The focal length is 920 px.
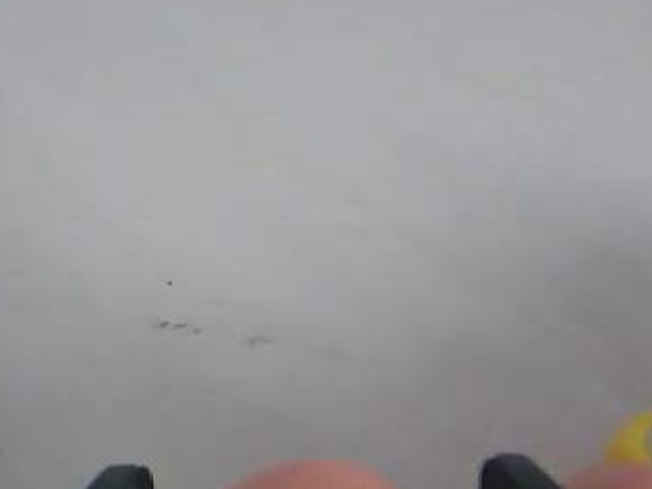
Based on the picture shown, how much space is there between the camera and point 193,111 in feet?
1.111

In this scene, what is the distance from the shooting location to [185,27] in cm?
38.4

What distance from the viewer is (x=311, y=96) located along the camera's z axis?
33.6 cm

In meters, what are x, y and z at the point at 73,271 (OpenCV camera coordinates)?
(-0.078, 0.008, 0.283)

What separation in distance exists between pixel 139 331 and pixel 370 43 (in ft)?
0.515

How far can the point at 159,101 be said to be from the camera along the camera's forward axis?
1.135 feet

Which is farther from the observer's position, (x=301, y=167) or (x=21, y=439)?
(x=301, y=167)

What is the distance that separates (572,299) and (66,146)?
0.186 meters

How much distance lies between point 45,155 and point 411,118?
0.429 ft

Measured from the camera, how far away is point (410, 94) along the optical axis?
12.98 inches

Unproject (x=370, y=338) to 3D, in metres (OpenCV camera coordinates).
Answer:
(0.012, 0.026, 0.249)

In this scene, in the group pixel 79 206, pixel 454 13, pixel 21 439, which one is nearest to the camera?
pixel 21 439

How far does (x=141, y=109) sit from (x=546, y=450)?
201mm

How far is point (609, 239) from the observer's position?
0.266m

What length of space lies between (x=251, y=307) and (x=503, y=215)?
8.1cm

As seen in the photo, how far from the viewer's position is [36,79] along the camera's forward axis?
0.368 meters

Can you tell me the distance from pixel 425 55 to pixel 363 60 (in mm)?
23

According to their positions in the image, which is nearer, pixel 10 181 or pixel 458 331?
pixel 458 331

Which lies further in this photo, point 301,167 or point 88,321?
point 301,167

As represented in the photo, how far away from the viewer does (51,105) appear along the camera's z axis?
35.3 cm

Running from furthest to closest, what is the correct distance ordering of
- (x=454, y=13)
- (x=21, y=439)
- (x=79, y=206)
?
(x=454, y=13) > (x=79, y=206) > (x=21, y=439)

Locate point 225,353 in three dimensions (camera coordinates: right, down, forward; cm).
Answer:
(-2.8, 3.0, 25.1)

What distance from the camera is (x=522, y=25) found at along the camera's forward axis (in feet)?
1.158
